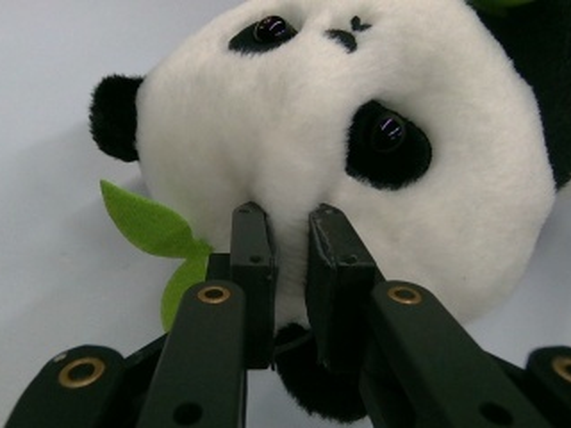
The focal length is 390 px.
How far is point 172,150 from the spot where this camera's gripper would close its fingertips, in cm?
4.7

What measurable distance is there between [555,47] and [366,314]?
116 millimetres

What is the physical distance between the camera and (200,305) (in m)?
0.067

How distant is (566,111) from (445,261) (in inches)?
3.06

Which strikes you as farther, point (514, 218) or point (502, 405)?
point (514, 218)

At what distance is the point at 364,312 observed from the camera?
0.259 ft

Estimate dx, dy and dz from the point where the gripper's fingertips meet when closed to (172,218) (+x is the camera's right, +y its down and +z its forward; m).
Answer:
(-0.039, -0.006, 0.018)

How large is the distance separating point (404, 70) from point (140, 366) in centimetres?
10.1

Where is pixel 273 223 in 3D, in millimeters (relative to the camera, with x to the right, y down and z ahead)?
(-3, 3, 99)

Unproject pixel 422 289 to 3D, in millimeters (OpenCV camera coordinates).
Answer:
(26, 15, 77)

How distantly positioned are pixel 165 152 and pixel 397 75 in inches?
2.90

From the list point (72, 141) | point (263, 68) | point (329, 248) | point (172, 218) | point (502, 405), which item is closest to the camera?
point (502, 405)

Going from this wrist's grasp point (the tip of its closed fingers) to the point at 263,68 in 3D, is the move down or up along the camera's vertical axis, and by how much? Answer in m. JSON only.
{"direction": "up", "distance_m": 0.048}

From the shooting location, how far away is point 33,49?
197mm

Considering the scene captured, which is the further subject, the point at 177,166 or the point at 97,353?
the point at 177,166

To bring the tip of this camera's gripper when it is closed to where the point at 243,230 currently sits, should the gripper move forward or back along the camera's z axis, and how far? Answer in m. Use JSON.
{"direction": "back", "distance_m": 0.026}

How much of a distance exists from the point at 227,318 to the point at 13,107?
177 mm

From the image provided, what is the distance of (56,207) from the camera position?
15.5cm

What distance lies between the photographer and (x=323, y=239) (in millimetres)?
86

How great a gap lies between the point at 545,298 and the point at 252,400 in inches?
6.58

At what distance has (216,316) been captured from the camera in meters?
0.065

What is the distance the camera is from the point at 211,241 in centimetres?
13.2

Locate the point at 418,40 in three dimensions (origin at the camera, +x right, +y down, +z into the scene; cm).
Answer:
(3.9, -5.1, 11.7)

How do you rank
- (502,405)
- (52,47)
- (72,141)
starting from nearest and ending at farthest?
1. (502,405)
2. (72,141)
3. (52,47)

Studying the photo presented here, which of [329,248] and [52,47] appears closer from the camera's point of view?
[329,248]

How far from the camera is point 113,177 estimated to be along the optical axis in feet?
0.562

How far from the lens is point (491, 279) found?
4.29 inches
